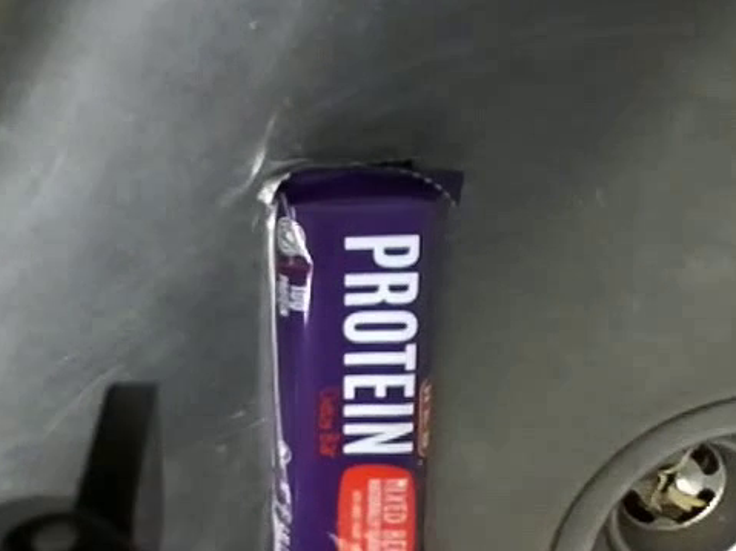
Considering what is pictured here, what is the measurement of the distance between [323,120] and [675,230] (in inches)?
3.75

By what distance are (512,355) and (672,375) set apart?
0.045 meters

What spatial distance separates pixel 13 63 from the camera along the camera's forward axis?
0.246m

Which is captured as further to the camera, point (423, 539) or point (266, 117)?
point (423, 539)

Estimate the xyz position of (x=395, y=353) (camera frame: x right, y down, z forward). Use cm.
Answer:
(0.6, 1.9, 27.0)

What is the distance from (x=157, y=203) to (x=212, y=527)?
0.092m

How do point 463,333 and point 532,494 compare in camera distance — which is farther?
point 532,494

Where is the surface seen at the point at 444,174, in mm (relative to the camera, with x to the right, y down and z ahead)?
(18, -24, 274)

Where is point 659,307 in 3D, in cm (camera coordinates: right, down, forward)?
(7.5, 0.9, 30.1)

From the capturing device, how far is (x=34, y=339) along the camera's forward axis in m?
0.270

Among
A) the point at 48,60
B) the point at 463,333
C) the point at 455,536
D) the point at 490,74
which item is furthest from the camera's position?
the point at 455,536

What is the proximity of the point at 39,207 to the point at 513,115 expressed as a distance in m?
0.115

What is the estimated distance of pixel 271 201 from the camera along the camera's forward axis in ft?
0.872

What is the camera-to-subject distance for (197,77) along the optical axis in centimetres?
25.6

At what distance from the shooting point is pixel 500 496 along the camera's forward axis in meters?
0.312

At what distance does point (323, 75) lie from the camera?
262mm

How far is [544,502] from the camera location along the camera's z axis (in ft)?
1.036

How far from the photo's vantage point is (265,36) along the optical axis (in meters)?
0.256

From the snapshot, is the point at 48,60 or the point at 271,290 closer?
the point at 48,60

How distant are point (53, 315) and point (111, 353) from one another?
18mm

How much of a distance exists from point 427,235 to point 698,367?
9.4 centimetres

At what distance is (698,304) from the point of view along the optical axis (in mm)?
302

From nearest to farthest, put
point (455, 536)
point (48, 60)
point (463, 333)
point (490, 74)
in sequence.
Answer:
point (48, 60) → point (490, 74) → point (463, 333) → point (455, 536)
